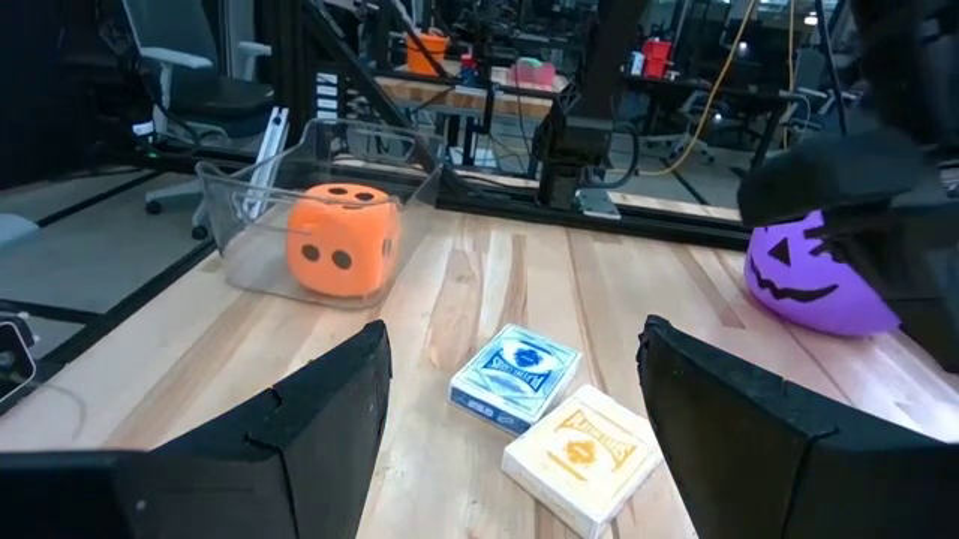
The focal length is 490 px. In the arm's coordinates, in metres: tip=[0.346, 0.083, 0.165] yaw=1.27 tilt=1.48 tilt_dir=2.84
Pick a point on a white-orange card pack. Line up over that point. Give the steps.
White-orange card pack: pixel (580, 461)
Going straight down, the gripper lands: below the picture
Gap right in the picture ≈ 0.062 m
Gap up in the picture ≈ 0.119 m
Picture right, in the arm's axes = (cos(yaw), sin(yaw)) = (cos(1.27), sin(1.27)) = (0.296, 0.955)
Picture up, in the arm's axes = (-sin(yaw), cos(yaw)) = (-0.955, 0.296)
Move = gap right × picture right + gap up × picture up = 0.062 × (0.296, 0.955) + 0.119 × (-0.955, 0.296) = (-0.095, 0.094) m
Goal = tip + move = (0.346, 0.083) + (-0.095, 0.094) = (0.251, 0.177) m
Length of the move = √((-0.095)² + 0.094²) = 0.134 m
Lined up before moving (within 0.02 m)? 0.134 ≥ 0.02, so no
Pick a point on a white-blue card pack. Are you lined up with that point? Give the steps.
White-blue card pack: pixel (507, 387)
Going straight down, the gripper lands: below the picture
Gap right in the picture ≈ 0.021 m
Gap up in the picture ≈ 0.177 m
Picture right, in the arm's axes = (cos(yaw), sin(yaw)) = (cos(1.27), sin(1.27)) = (0.296, 0.955)
Picture up, in the arm's axes = (-sin(yaw), cos(yaw)) = (-0.955, 0.296)
Move = gap right × picture right + gap up × picture up = 0.021 × (0.296, 0.955) + 0.177 × (-0.955, 0.296) = (-0.163, 0.072) m
Goal = tip + move = (0.346, 0.083) + (-0.163, 0.072) = (0.183, 0.155) m
Length of the move = √((-0.163)² + 0.072²) = 0.178 m
Lined up (within 0.02 m)? 0.178 ≥ 0.02, so no
